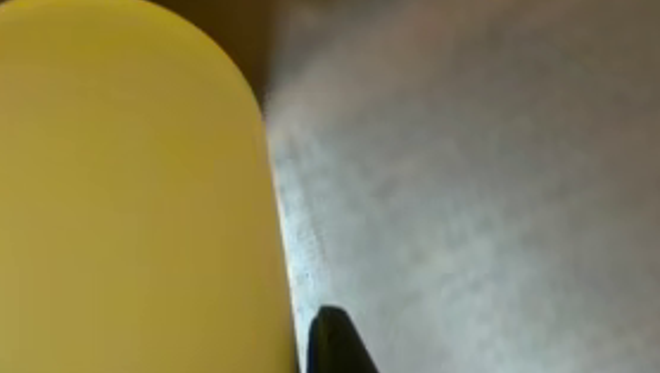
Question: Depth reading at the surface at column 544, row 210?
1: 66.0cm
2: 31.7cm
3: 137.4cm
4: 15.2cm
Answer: 4

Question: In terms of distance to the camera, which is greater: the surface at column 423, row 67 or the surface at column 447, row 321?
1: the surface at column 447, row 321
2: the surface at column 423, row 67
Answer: 1

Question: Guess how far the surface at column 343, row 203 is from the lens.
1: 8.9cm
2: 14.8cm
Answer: 2

